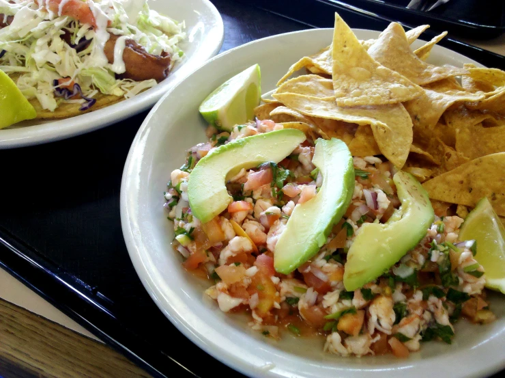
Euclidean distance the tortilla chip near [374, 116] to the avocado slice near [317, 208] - 9 cm
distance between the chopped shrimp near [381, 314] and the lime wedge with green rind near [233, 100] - 17 cm
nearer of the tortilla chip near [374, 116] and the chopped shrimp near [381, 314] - The chopped shrimp
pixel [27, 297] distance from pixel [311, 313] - 16 cm
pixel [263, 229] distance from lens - 28 cm
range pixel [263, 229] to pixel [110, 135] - 16 cm
